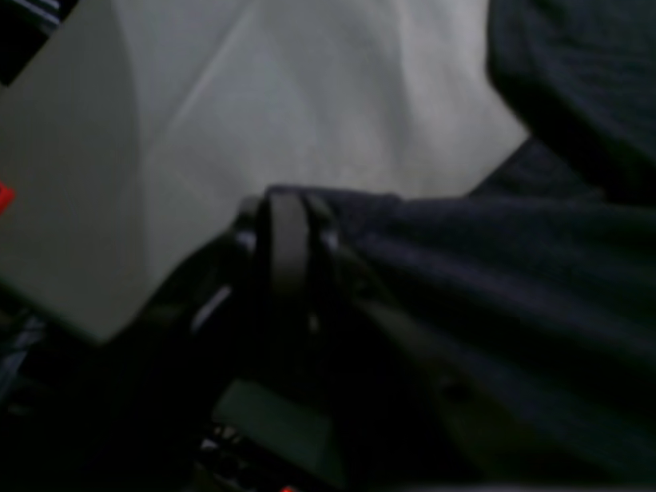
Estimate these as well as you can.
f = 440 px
### distance from camera to the point at (x=591, y=65)?
approximately 0.321 m

### Report the point-to-point distance between the point at (x=255, y=113) and the point at (x=167, y=204).
approximately 0.082 m

### What's the distance to the point at (x=255, y=113) from the camera position?
approximately 0.277 m

### Can you tell how far the point at (x=329, y=85) is from the camera?
approximately 0.290 m

### Relative to the camera, is the point at (x=612, y=157) nearer than the point at (x=302, y=226)?
no

